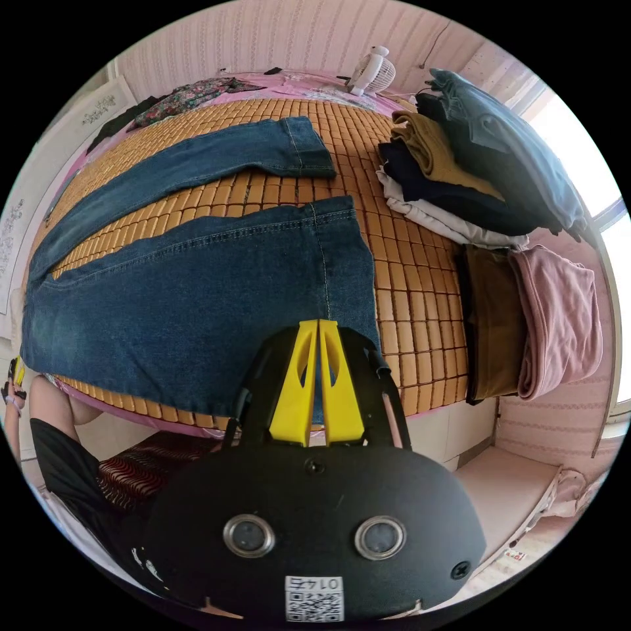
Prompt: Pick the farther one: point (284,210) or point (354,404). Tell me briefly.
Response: Of the two, point (284,210) and point (354,404), the farther is point (284,210).

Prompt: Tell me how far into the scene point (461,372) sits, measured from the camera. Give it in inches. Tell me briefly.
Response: From the viewpoint of this photo, point (461,372) is 8.1 inches away.

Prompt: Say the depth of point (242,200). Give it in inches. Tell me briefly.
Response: The distance between the lens and point (242,200) is 8.2 inches.

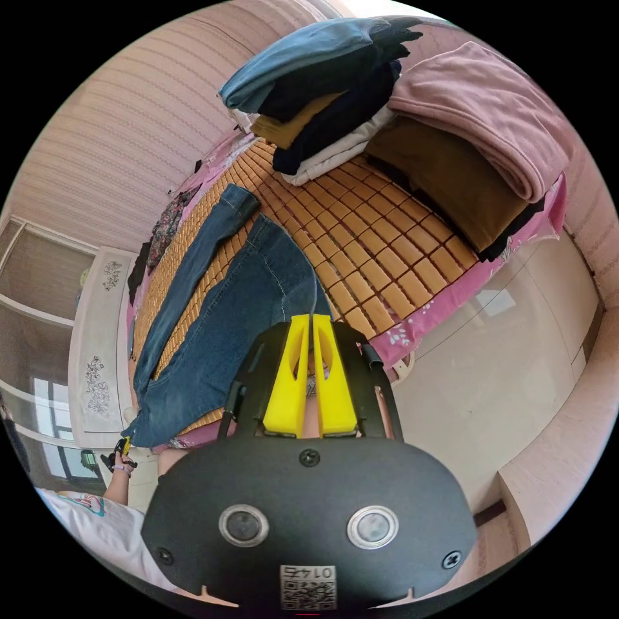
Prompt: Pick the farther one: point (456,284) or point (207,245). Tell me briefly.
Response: Of the two, point (456,284) and point (207,245), the farther is point (207,245).

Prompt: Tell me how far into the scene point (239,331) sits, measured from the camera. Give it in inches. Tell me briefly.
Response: From the viewpoint of this photo, point (239,331) is 11.3 inches away.

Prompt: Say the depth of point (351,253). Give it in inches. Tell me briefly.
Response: The distance between the lens and point (351,253) is 8.6 inches.

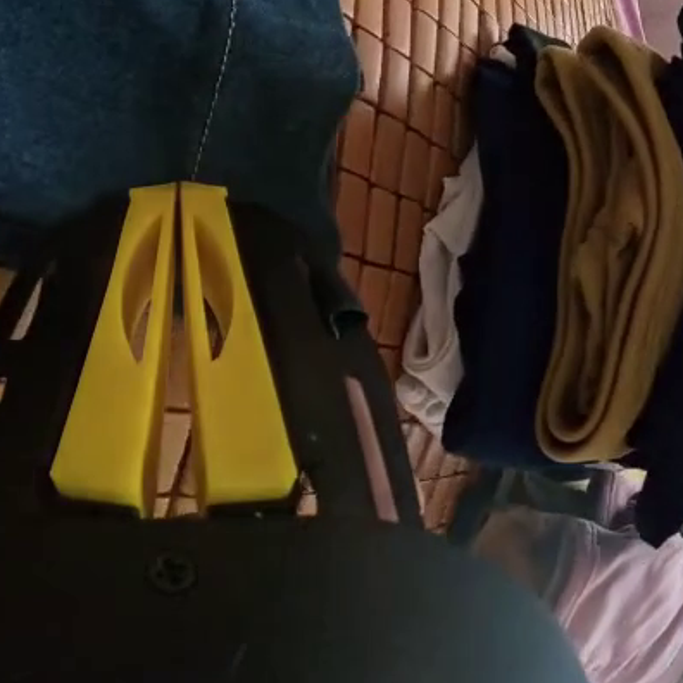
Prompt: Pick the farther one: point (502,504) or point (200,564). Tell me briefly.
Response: Of the two, point (502,504) and point (200,564), the farther is point (502,504).

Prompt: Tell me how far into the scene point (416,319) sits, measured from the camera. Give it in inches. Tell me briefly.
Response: From the viewpoint of this photo, point (416,319) is 10.4 inches away.

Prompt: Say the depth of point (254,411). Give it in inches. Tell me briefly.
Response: The distance between the lens and point (254,411) is 2.9 inches.

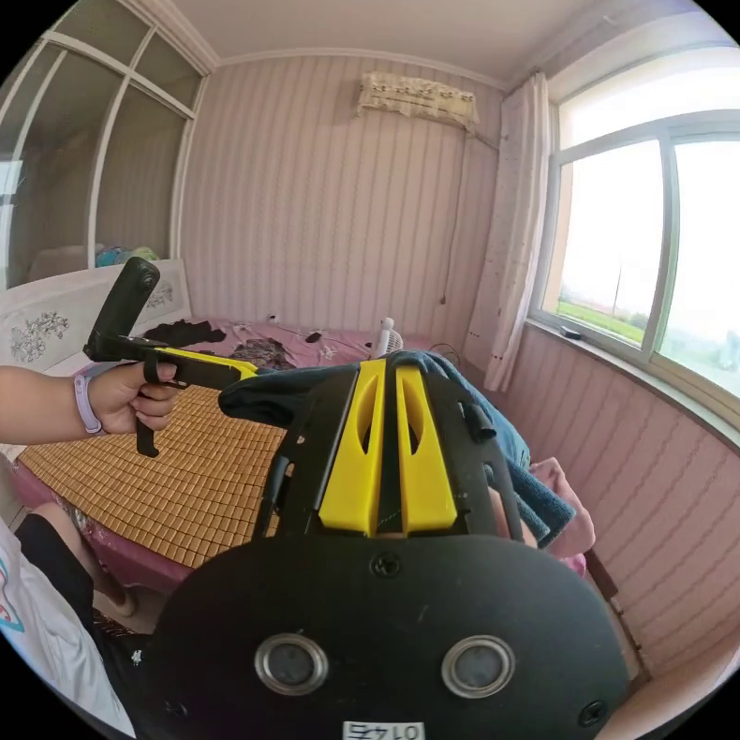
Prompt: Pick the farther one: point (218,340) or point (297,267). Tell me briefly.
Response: Of the two, point (218,340) and point (297,267), the farther is point (297,267).

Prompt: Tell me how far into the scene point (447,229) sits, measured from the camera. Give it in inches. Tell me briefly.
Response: From the viewpoint of this photo, point (447,229) is 76.7 inches away.

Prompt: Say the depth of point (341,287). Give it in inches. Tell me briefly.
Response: The distance between the lens and point (341,287) is 83.1 inches.

